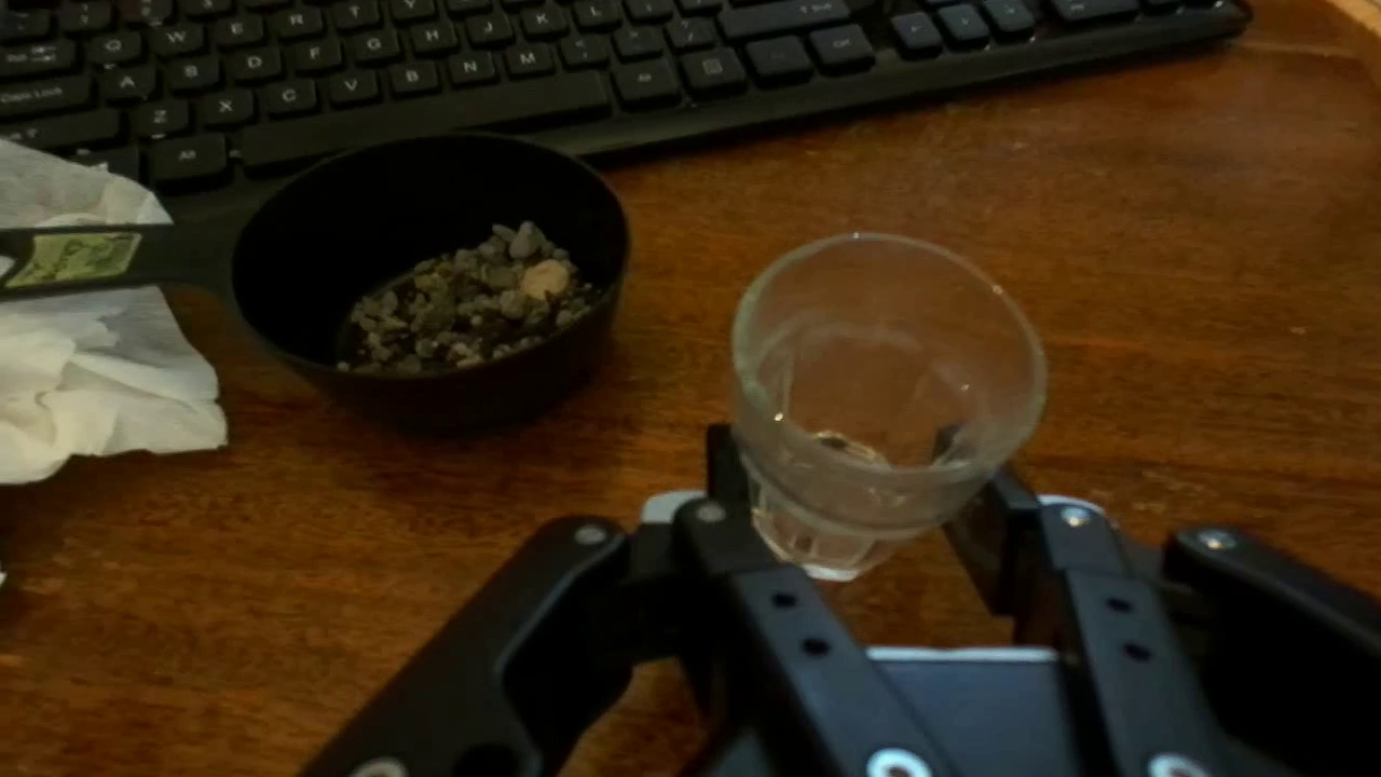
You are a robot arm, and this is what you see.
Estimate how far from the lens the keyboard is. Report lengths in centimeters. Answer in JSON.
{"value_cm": 25.0}
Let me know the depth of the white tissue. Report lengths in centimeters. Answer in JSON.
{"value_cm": 18.7}
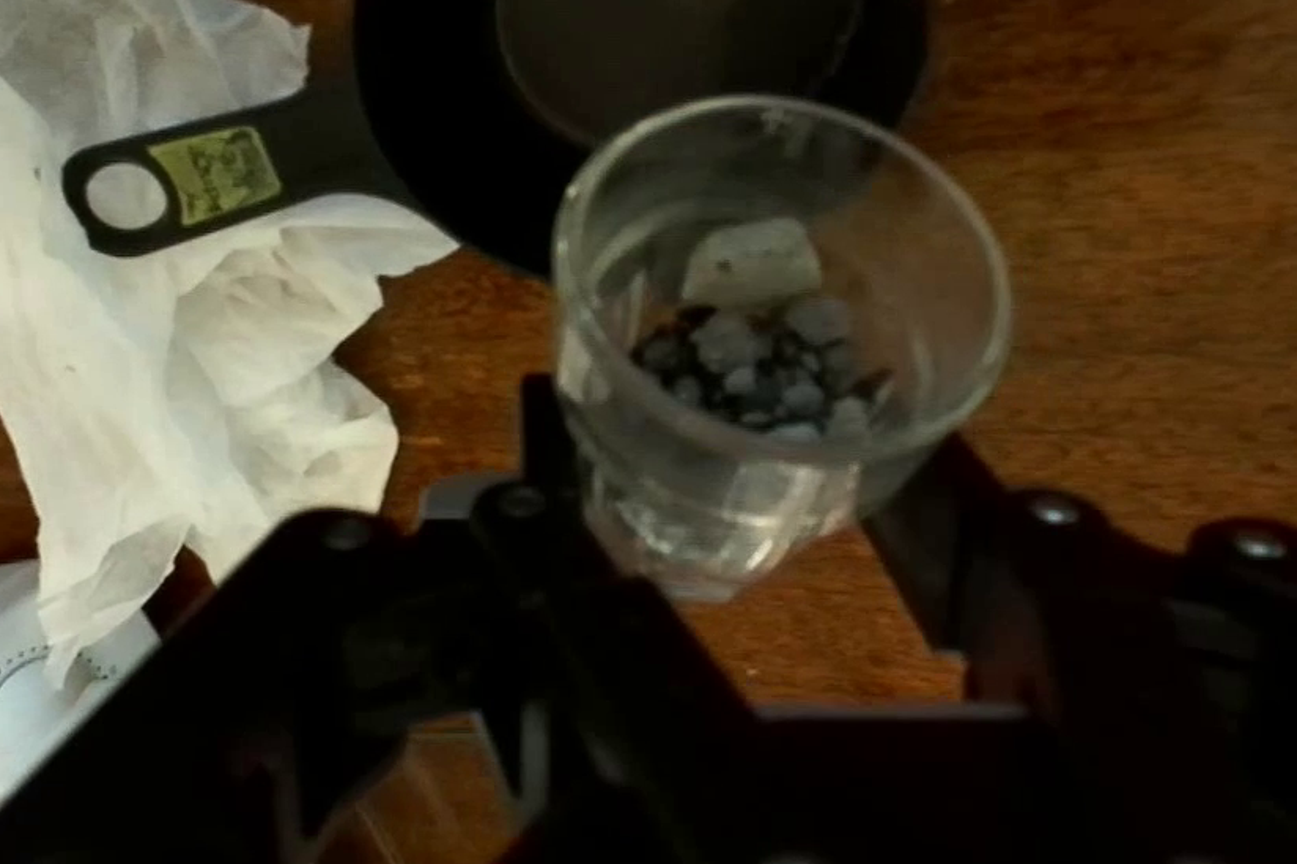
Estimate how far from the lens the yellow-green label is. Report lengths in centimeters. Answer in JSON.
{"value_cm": 20.6}
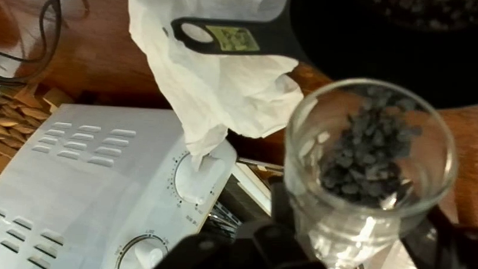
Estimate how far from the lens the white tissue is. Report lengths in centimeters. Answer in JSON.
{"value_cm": 24.4}
